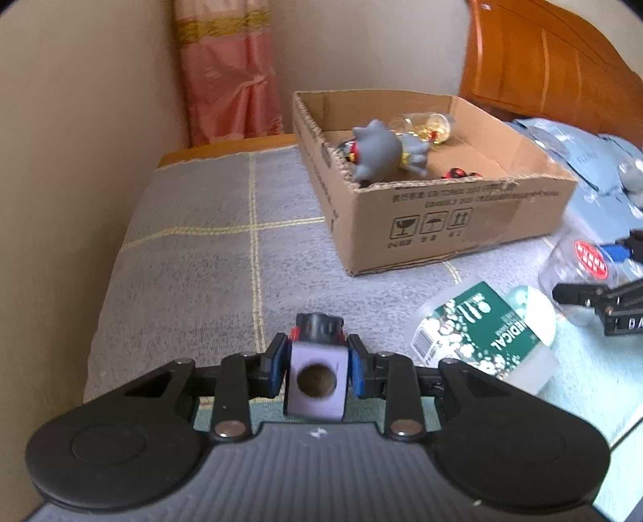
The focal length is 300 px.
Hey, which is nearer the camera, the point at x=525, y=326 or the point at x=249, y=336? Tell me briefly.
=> The point at x=525, y=326, it seems.
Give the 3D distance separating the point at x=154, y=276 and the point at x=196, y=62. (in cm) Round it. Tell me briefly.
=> It's about 58 cm.
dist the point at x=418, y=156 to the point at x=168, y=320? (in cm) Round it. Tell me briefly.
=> 25 cm
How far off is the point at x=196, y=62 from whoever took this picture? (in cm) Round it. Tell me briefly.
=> Roughly 51 cm from the viewpoint.
